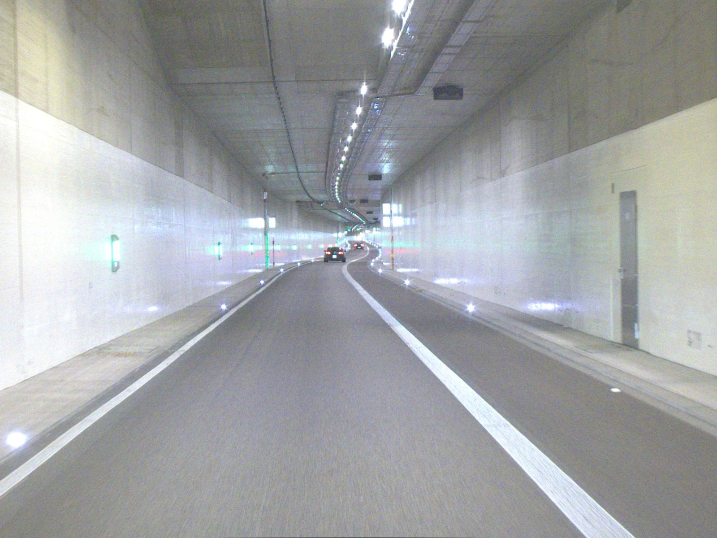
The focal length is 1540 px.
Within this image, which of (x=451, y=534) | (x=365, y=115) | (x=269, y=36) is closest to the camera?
(x=451, y=534)

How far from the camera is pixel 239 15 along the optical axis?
28.4 m

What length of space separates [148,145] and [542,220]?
906 centimetres

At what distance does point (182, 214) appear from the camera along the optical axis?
3275 cm

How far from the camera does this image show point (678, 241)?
63.3ft

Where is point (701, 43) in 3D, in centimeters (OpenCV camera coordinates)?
(396, -259, 1777)

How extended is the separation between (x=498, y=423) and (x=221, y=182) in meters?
31.9

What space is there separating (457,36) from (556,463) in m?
15.7

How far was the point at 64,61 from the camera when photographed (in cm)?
1866

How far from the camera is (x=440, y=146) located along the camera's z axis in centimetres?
5643

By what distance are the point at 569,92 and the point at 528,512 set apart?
19.6 m

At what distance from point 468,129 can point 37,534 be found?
3981cm

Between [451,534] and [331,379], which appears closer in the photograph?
[451,534]

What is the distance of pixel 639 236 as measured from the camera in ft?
70.6

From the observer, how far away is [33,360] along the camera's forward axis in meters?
16.2

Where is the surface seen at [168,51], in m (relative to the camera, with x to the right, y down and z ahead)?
(-3.77, -4.27, 30.36)

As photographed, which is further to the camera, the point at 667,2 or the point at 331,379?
the point at 667,2

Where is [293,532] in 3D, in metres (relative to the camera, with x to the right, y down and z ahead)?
(-0.36, 1.43, 8.40)

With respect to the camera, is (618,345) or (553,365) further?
(618,345)

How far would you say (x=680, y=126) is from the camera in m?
19.0

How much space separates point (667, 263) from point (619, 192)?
3.28m

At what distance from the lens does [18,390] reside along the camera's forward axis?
615 inches

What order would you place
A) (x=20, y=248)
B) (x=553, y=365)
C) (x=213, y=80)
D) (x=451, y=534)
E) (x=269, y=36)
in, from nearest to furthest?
1. (x=451, y=534)
2. (x=20, y=248)
3. (x=553, y=365)
4. (x=269, y=36)
5. (x=213, y=80)
